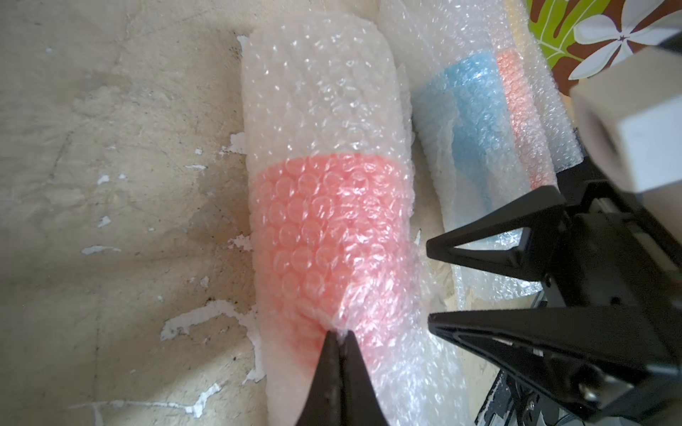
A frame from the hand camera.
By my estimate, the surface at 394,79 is 129 mm from the camera.
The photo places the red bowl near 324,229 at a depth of 97 mm.
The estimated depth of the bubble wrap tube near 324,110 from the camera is 108 mm.
